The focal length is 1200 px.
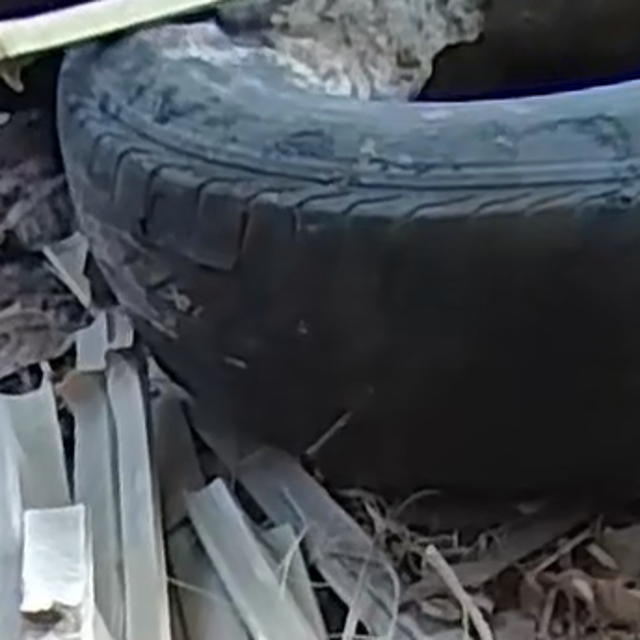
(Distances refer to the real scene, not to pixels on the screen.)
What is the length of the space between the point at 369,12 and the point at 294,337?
36.1cm

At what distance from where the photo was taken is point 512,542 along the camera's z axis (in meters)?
0.58

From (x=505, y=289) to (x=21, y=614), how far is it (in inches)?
10.06

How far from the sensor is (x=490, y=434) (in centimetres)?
57.1

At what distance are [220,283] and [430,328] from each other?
0.10 m

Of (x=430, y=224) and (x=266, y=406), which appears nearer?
(x=430, y=224)

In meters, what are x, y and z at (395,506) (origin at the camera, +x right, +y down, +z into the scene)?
(0.040, 0.099, 0.634)

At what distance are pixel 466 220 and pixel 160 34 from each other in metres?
0.26

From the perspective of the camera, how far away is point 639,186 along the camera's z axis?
0.49 m

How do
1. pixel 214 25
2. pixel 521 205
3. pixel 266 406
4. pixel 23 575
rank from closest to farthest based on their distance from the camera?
1. pixel 521 205
2. pixel 23 575
3. pixel 266 406
4. pixel 214 25

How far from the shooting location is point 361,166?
527 mm

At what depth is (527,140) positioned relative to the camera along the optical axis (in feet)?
1.67

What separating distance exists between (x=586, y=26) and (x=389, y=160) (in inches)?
17.20

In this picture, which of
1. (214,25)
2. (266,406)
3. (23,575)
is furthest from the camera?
(214,25)

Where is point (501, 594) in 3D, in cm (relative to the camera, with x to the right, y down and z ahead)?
(8.7, 13.2, 56.5)

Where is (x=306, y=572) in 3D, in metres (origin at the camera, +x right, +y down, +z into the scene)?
(-0.007, 0.124, 0.589)

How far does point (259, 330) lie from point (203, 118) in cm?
10.7

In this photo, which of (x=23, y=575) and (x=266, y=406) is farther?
(x=266, y=406)

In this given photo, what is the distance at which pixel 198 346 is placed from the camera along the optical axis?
62.1 cm

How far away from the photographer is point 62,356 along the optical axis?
0.80 meters

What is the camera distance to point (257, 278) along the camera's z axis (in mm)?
556

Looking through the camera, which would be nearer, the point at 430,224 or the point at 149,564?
the point at 430,224

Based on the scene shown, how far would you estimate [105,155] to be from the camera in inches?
24.41
